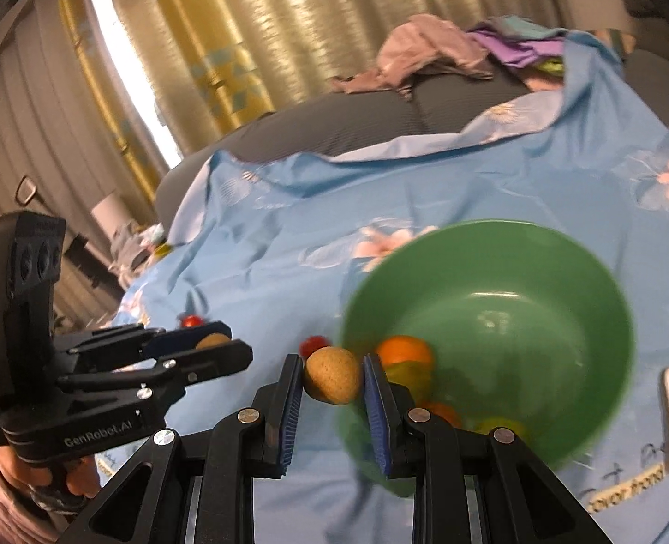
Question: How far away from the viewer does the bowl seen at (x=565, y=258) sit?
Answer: 16.9 centimetres

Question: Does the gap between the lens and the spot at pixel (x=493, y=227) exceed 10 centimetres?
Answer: yes

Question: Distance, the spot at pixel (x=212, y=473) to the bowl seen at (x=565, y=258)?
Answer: 25.0 centimetres

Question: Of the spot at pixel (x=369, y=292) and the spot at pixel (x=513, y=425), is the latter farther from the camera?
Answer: no

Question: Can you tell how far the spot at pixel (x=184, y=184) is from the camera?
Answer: 67.2 centimetres

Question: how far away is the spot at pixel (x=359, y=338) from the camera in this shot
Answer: 20.5 centimetres

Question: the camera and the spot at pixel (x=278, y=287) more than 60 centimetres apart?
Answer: no

